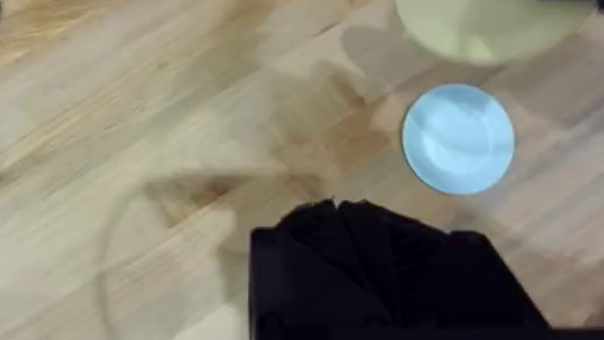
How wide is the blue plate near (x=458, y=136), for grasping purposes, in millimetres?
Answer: 117 millimetres
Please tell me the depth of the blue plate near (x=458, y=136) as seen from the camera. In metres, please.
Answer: 0.432 metres
